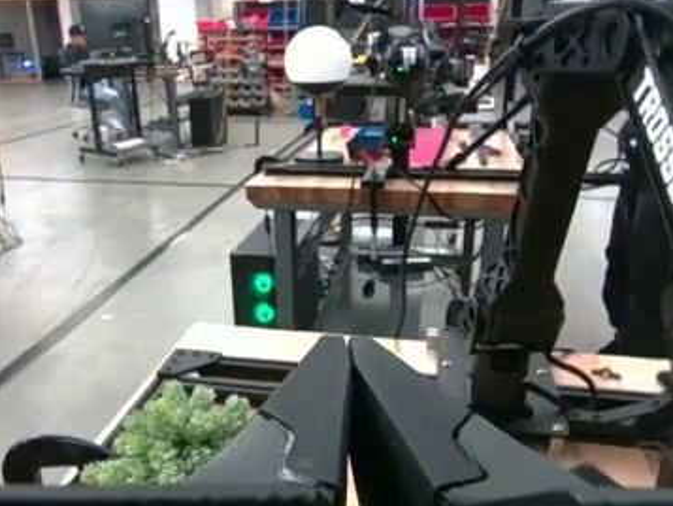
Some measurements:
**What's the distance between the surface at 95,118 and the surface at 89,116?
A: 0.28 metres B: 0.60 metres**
B

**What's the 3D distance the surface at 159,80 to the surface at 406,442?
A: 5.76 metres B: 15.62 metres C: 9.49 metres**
A

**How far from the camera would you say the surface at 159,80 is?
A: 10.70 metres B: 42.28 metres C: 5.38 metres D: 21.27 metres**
C

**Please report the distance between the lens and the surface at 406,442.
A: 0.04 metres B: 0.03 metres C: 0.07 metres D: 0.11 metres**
C

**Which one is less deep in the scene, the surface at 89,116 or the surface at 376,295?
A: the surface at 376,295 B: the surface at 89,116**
A

